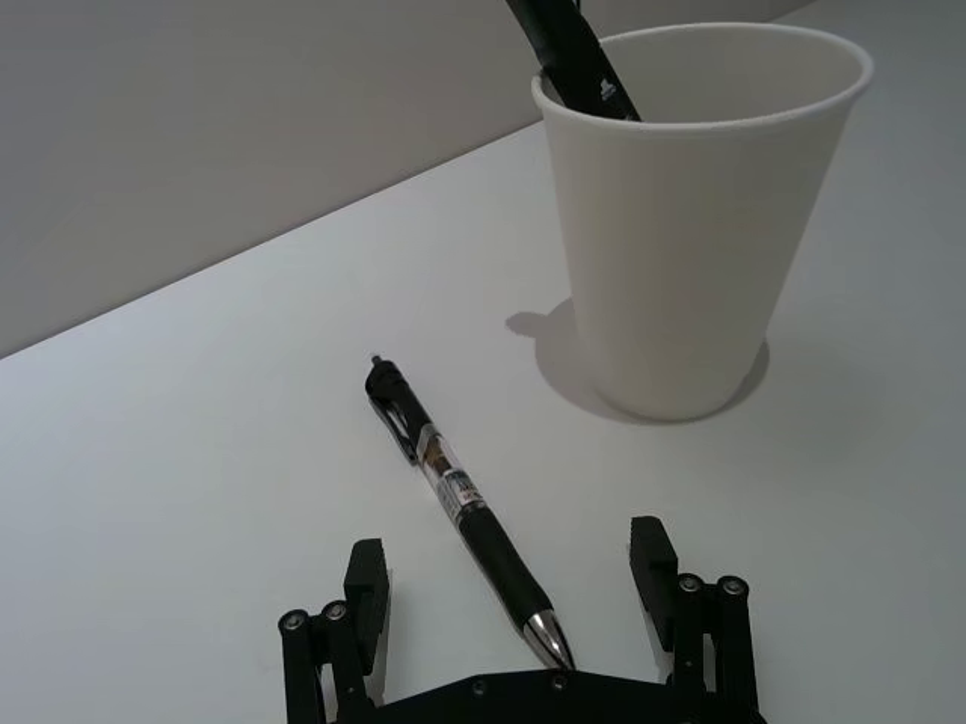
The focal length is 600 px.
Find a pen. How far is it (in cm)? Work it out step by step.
Location: (571, 56)
Endpoints: (546, 75), (599, 45)
Apparent size = √((599 − 546)² + (75 − 45)²) = 61 px
Real size ≈ 1.8 cm
Distance = focal length × real size / apparent size = 600 × 1.8 / 61 = 17.7 cm
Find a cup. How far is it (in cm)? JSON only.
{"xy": [686, 204], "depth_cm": 16.1}
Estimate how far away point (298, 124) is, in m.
0.337
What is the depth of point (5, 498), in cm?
23.4
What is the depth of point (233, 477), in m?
0.241
